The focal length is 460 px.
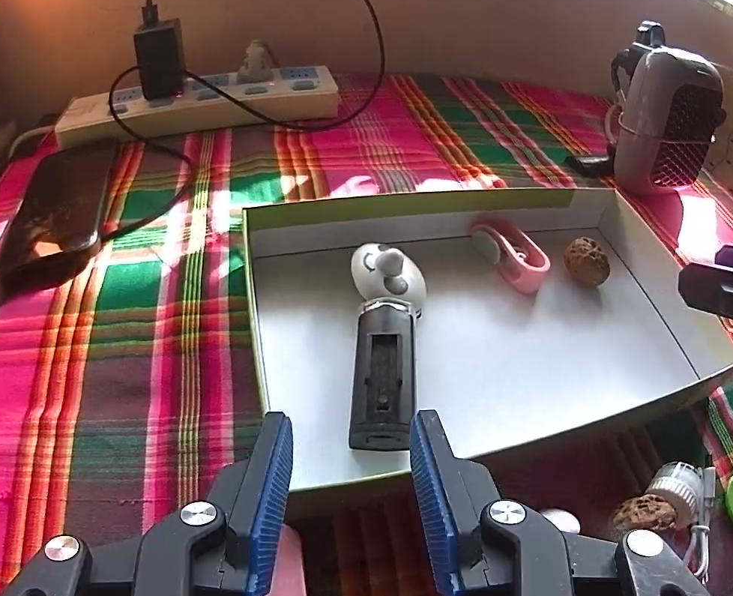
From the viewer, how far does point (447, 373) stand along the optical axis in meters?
0.21

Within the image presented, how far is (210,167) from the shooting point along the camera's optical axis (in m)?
0.32

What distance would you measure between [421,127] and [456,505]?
0.36 m

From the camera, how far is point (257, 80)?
1.233ft

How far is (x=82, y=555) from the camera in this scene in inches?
2.37

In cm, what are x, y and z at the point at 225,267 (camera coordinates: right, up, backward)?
(-7.7, 1.7, -24.5)

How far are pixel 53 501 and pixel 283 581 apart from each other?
0.355ft

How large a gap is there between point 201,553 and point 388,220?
0.681ft

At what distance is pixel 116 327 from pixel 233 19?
36.0 cm

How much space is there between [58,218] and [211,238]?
4.38 inches

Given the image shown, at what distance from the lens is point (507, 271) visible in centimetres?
25.0

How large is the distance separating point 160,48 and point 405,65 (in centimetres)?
27.5

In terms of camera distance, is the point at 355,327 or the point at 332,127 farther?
the point at 332,127

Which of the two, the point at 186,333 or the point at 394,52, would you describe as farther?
the point at 394,52

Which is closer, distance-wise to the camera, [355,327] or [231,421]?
[231,421]

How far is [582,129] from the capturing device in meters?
0.44

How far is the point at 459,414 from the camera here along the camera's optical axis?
196 millimetres

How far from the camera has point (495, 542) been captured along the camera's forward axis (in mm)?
73

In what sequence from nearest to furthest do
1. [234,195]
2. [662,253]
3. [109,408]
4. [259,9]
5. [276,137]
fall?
[109,408] < [662,253] < [234,195] < [276,137] < [259,9]

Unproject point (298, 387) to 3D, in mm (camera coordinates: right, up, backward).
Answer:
(-29, -39, -198)

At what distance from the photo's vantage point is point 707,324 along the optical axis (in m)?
0.21

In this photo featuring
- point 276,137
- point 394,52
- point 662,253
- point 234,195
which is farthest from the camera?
point 394,52

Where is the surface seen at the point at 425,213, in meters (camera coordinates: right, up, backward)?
(0.033, 0.047, -0.255)
